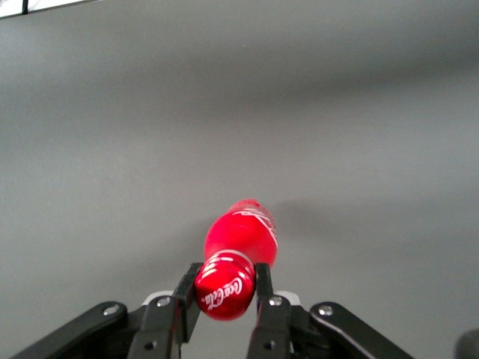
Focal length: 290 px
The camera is 402 millimeters above the table.
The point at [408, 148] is 0 millimeters above the table.
